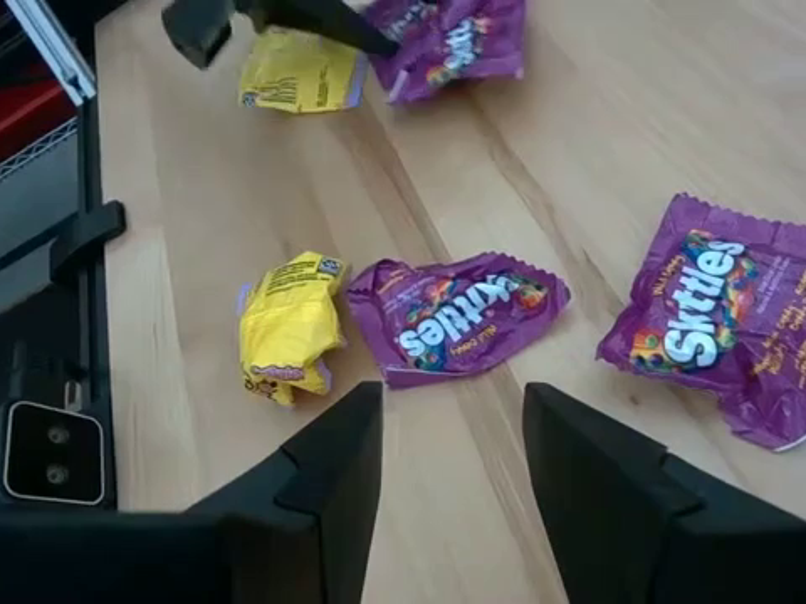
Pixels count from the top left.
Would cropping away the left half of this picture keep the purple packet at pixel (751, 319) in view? yes
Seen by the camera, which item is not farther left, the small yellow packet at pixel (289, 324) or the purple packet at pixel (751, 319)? the purple packet
